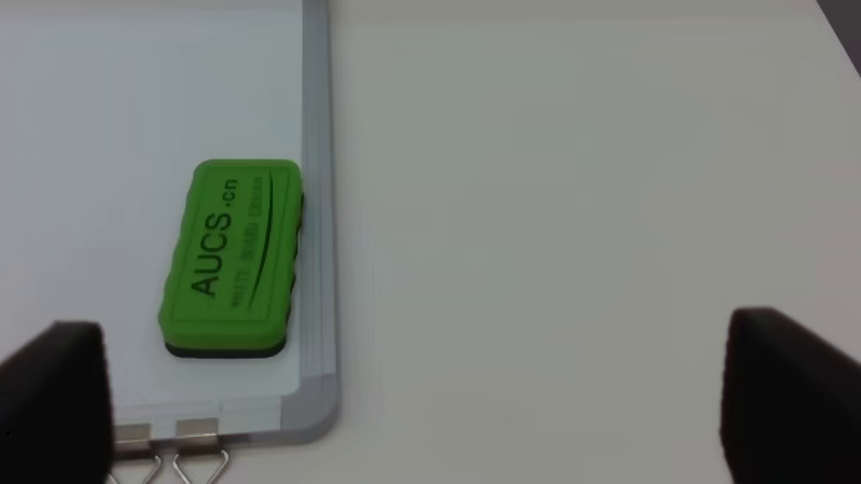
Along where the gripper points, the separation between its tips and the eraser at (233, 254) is 28.8 cm.
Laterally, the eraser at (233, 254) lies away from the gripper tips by 7.2 cm left.
